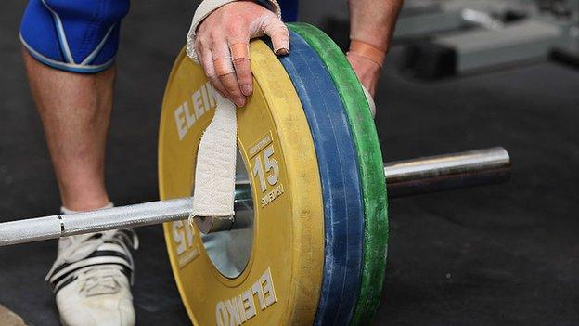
Which is closer: point column 518, row 193, point column 73, row 19? Answer: Point column 73, row 19.
Is point column 31, row 276 farther from the camera than the white lifting strap at column 216, row 163? (Y/N) Answer: Y.
How far away does the barbell sleeve at column 447, row 172 sit from the point where this was shot? Measure in metres. A rough figure will do. Answer: 2.3 m.
